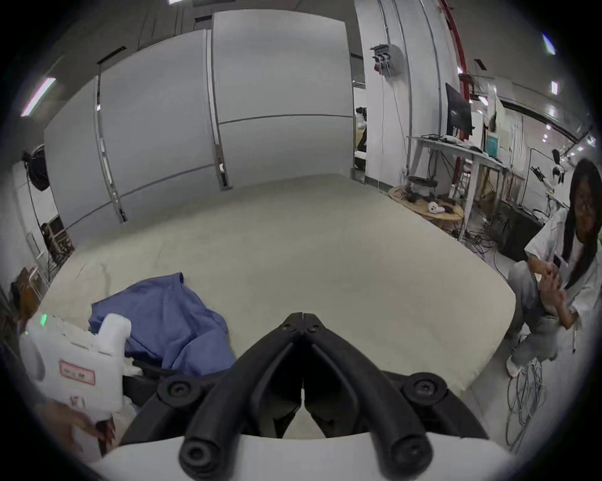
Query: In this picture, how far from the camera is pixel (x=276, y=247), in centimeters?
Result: 47.2 centimeters.
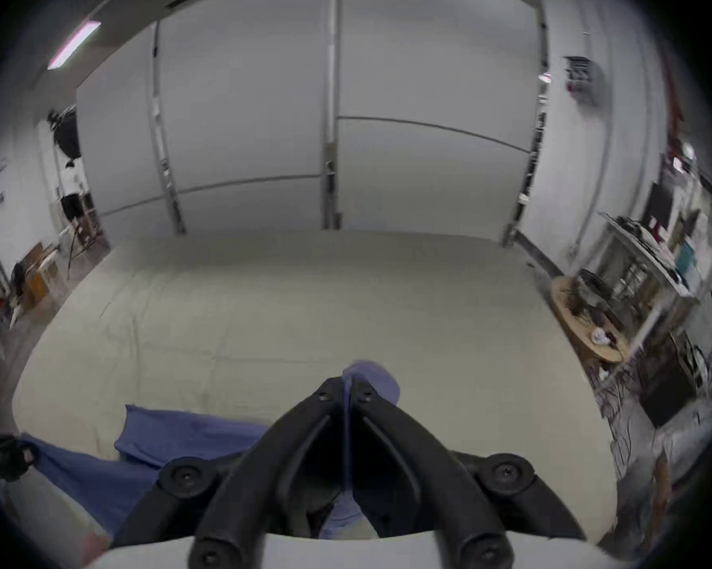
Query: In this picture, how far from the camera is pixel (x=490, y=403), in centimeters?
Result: 37.2 centimeters.
